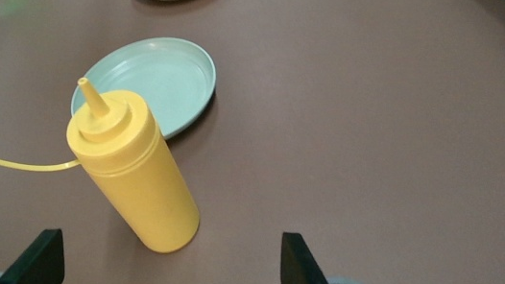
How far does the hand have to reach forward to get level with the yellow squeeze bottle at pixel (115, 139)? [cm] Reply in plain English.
Only counting the approach direction, the yellow squeeze bottle at pixel (115, 139) is forward of the fingertip plane by 8.3 centimetres.
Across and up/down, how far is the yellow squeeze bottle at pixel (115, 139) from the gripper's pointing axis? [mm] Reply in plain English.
The alignment correction needed for the yellow squeeze bottle at pixel (115, 139) in the tool frame is 44 millimetres to the left and 28 millimetres up.
